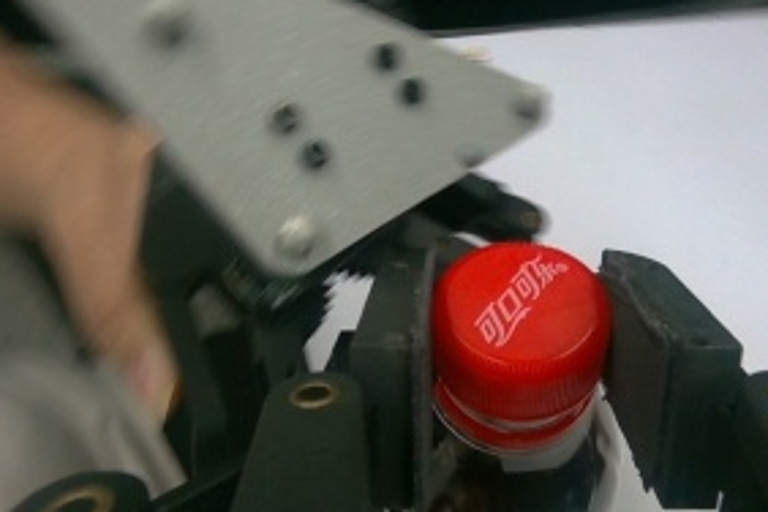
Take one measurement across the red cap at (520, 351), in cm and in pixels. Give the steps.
Real size: about 3.4 cm
Endpoints: (520, 243), (520, 445)
Size in the image = 445 - 243 = 202 px
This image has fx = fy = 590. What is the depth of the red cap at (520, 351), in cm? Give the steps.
Distance = focal length * real size / size in the image = 590 * 3.4 / 202 = 9.9 cm
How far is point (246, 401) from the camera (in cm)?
13.9
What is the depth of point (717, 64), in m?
0.488
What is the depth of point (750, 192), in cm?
41.2
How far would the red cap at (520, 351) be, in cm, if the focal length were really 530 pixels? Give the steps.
Distance = focal length * real size / size in the image = 530 * 3.4 / 202 = 8.9 cm
